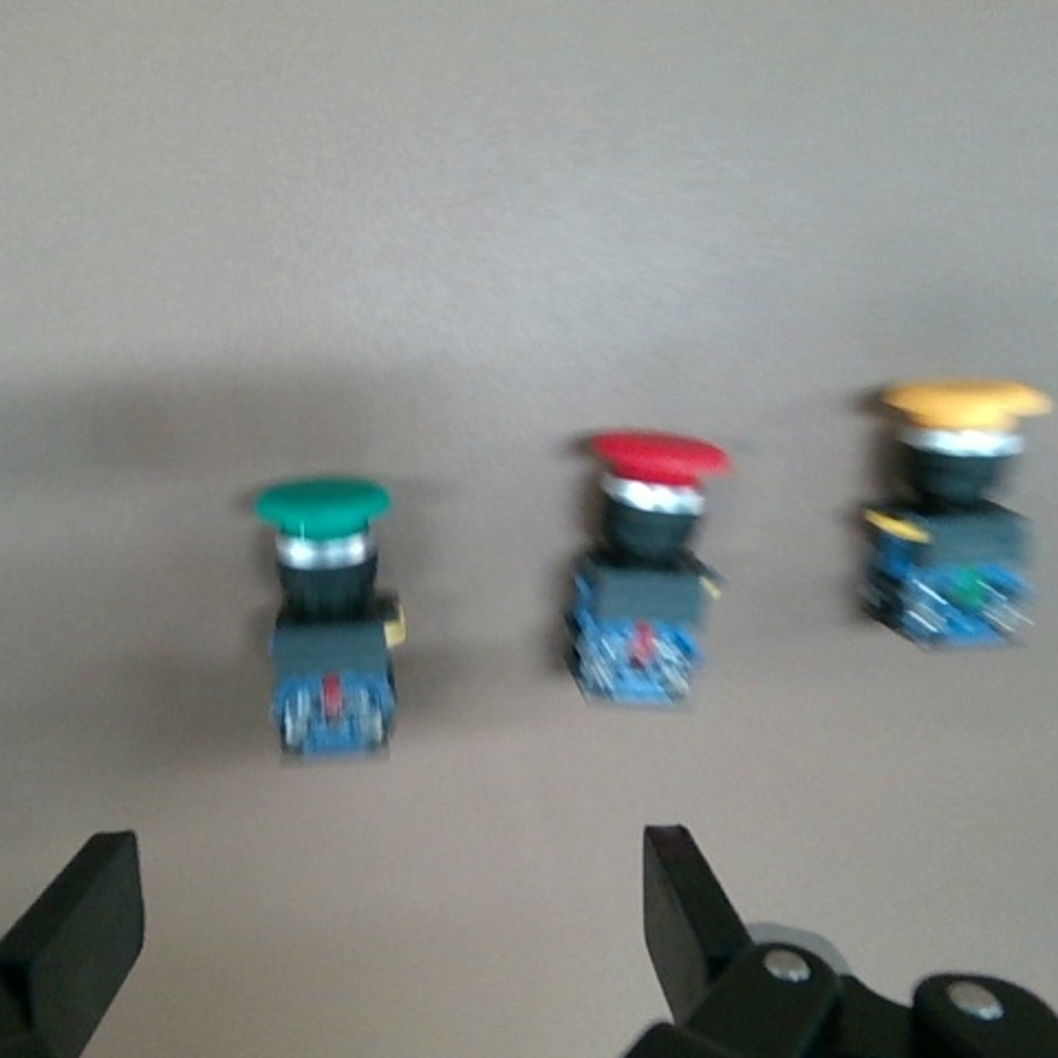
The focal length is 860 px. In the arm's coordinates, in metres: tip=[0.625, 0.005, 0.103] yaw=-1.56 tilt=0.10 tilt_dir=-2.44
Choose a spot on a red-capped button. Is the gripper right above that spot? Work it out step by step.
Red-capped button: at (646, 585)
Where the gripper would land: (389, 687)
Offset right in the image: about 0.074 m
Offset up in the image: about 0.027 m
Image right, in the arm's axes = (cos(yaw), sin(yaw)) = (cos(-1.56), sin(-1.56)) = (0.011, -1.000)
Image up, in the arm's axes = (-sin(yaw), cos(yaw)) = (1.000, 0.011)
Move = offset right * image right + offset up * image up = 0.074 * (0.011, -1.000) + 0.027 * (1.000, 0.011) = (0.028, -0.074) m
New position = tip + move = (0.625, 0.005) + (0.028, -0.074) = (0.653, -0.069) m
Distance to move = sqrt(0.028^2 + (-0.074)^2) = 0.079 m
Lined up (within 0.02 m)? 0.079 >= 0.02, so no
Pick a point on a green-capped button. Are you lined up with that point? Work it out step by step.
Green-capped button: at (327, 618)
Where the gripper would land: (389, 687)
Offset right in the image: about -0.017 m
Offset up in the image: about 0.019 m
Image right, in the arm's axes = (cos(yaw), sin(yaw)) = (cos(-1.56), sin(-1.56)) = (0.011, -1.000)
Image up, in the arm's axes = (-sin(yaw), cos(yaw)) = (1.000, 0.011)
Move = offset right * image right + offset up * image up = -0.017 * (0.011, -1.000) + 0.019 * (1.000, 0.011) = (0.019, 0.017) m
New position = tip + move = (0.625, 0.005) + (0.019, 0.017) = (0.644, 0.022) m
Distance to move = sqrt(0.019^2 + 0.017^2) = 0.025 m
Lined up (within 0.02 m)? 0.025 >= 0.02, so no
